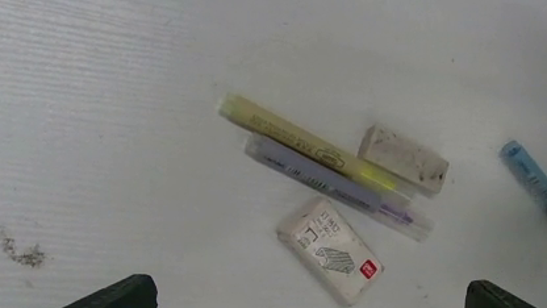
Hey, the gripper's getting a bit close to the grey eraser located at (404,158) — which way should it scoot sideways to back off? left
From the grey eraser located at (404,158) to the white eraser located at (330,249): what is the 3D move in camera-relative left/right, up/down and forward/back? left 4 cm, down 5 cm, back 2 cm
